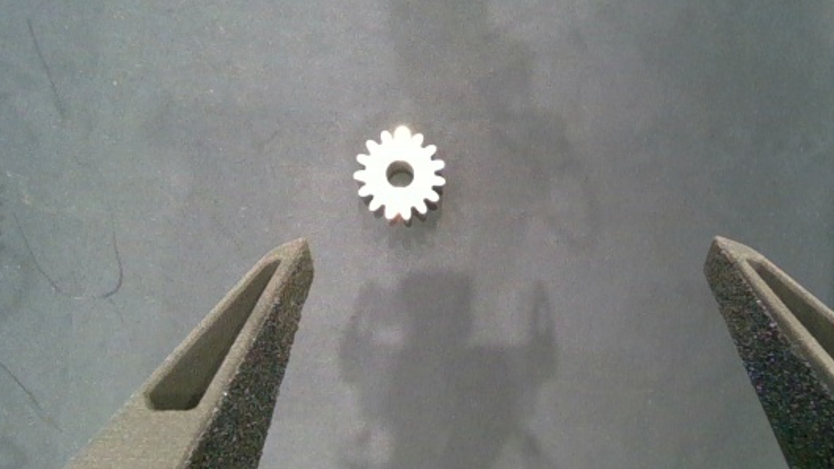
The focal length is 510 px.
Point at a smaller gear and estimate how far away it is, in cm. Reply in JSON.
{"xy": [397, 158], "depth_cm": 28.6}
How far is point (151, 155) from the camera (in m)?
0.296
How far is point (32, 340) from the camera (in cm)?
29.2
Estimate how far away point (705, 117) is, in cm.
33.1
